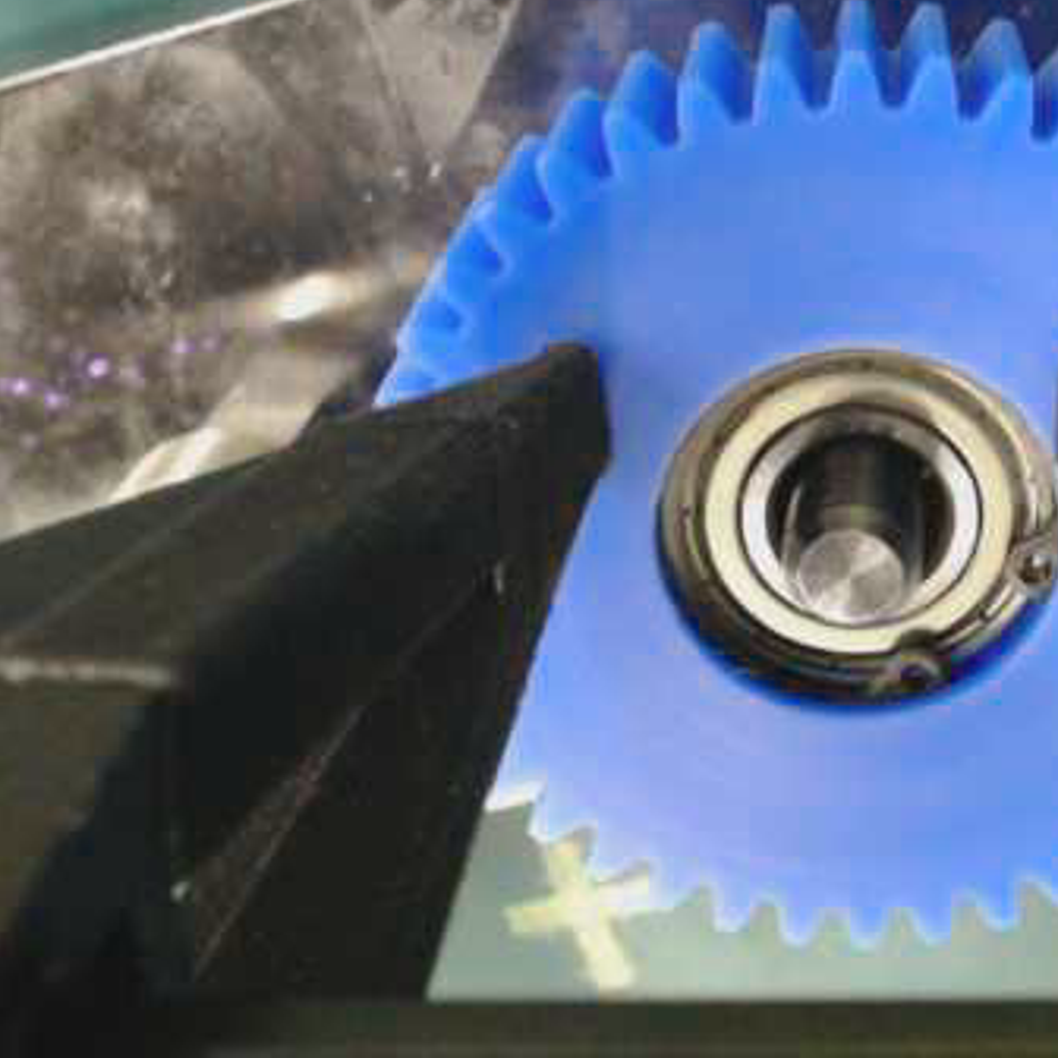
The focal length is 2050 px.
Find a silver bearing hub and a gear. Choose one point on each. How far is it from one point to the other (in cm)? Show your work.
Silver bearing hub: pixel (861, 508), depth ≈ 16.4 cm
Gear: pixel (728, 221), depth ≈ 15.8 cm
Gap across the image ≈ 2.5 cm
Depth gap = 16.4 - 15.8 = 0.6 cm
Straight-line distance = √(gap across the image² + depth gap²) = √(2.5² + 0.6²) = 2.6 cm
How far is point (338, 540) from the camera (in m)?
0.11
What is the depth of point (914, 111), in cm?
15.6
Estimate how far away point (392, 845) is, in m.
0.12
